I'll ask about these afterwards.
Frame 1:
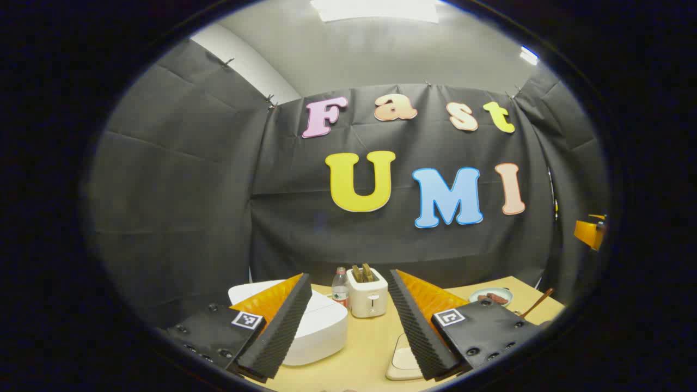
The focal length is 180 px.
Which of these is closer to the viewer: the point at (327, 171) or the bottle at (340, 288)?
the bottle at (340, 288)

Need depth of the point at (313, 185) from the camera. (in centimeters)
91.3 centimetres

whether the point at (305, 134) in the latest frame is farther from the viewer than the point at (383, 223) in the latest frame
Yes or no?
yes

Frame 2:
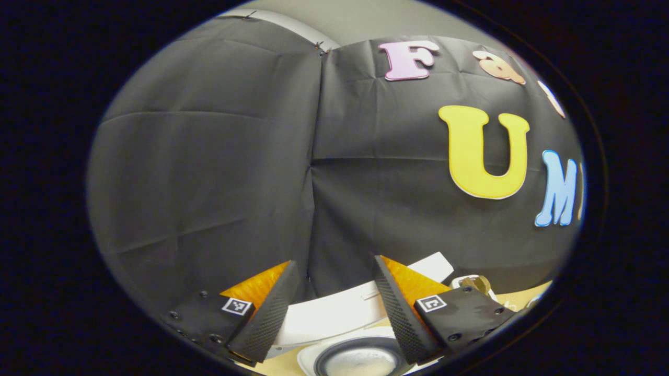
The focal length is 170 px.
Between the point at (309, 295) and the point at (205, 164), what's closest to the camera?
the point at (205, 164)

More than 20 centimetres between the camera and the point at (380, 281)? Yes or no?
no

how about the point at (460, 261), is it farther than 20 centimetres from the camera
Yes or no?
yes

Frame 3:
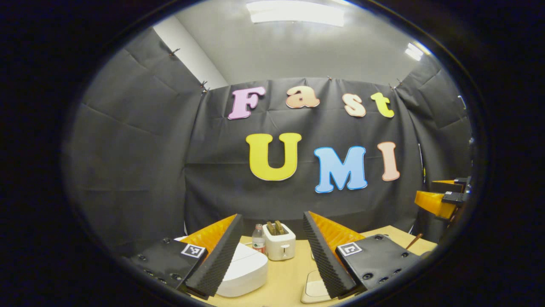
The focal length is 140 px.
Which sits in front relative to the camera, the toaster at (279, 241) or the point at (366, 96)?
the toaster at (279, 241)

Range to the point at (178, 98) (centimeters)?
82.6 centimetres

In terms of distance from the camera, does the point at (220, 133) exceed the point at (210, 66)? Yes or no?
no

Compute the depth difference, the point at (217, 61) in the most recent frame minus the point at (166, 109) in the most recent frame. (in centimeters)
144.7 centimetres

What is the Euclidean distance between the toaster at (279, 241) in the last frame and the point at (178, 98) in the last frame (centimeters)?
129.4 centimetres

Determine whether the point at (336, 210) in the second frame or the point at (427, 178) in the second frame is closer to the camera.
the point at (427, 178) in the second frame

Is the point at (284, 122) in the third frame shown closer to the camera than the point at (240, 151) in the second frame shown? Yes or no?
no

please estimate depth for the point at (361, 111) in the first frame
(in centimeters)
94.2 centimetres

